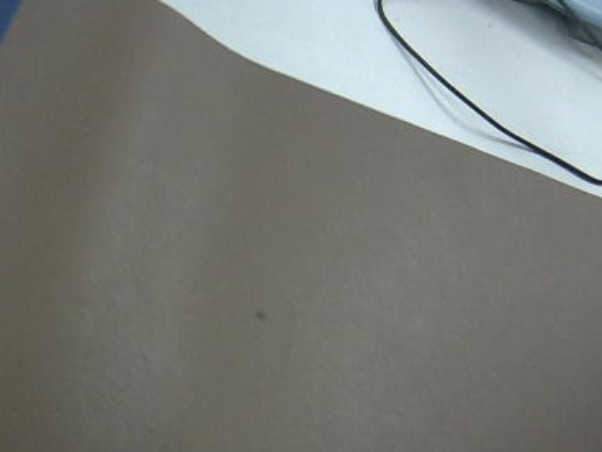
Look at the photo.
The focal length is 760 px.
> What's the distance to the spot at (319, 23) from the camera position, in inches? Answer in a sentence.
From the viewpoint of this photo, the spot at (319, 23) is 19.7 inches away.
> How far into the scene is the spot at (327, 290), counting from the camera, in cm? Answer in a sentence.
The distance from the camera to the spot at (327, 290) is 29.8 centimeters.
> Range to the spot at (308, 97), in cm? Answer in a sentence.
The range from the camera to the spot at (308, 97) is 35.4 centimeters.
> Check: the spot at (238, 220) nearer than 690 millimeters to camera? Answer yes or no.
yes
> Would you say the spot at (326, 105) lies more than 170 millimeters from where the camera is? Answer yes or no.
yes
